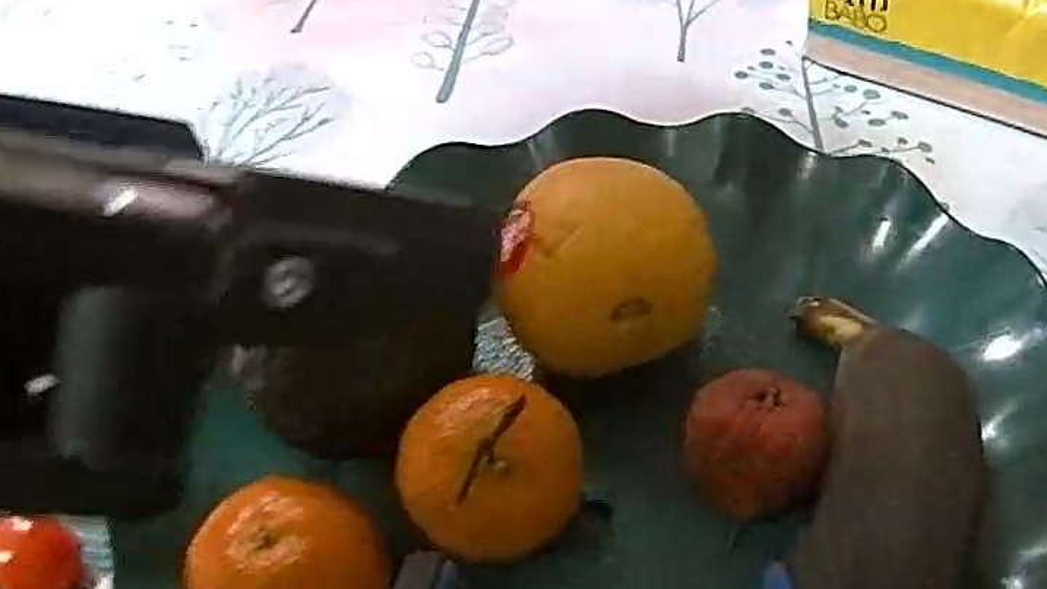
Question: Suppose the gripper picks items starting from the bottom of the frame and working up. Which of the brown round fruit at pixel (756,430) or the brown elongated fruit at pixel (886,541) does it pick first?
Answer: the brown elongated fruit

Question: If objects were handed over in order from the top of the image to the bottom, which of the brown round fruit at pixel (756,430) or the brown elongated fruit at pixel (886,541) would be handed over last?
Answer: the brown elongated fruit

Question: Sliding the brown elongated fruit at pixel (886,541) straight sideways out of the frame, which way is the longer trip, left or right?
Answer: left

